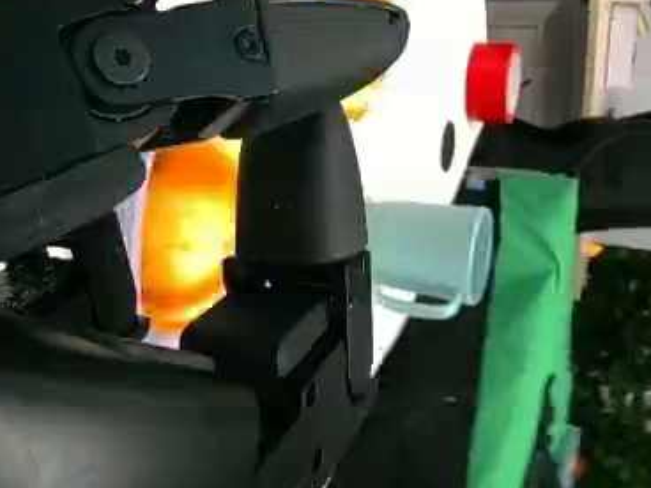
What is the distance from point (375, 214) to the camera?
56.5cm

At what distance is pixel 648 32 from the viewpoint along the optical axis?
200.4 cm

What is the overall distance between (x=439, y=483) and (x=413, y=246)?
0.463 metres

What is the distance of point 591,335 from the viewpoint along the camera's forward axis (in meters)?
4.299

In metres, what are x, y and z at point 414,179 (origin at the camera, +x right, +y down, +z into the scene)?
(0.086, -0.063, 0.686)

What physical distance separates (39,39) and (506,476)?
0.954 m

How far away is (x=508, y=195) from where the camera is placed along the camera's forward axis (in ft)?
3.941

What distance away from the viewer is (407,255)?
545 millimetres

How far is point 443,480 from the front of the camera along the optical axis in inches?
34.97

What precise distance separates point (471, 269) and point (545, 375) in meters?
0.653

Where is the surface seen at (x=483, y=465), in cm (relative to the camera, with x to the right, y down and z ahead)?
(19.9, 28.2, 89.6)

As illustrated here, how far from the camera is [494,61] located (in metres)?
0.791

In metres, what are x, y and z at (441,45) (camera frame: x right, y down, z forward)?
(0.115, -0.200, 0.705)

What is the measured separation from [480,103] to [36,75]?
788mm

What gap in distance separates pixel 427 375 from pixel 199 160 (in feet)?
2.484

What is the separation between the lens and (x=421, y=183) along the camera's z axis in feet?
2.339

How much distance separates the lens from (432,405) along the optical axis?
948 millimetres

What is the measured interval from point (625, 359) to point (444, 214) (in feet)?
13.446
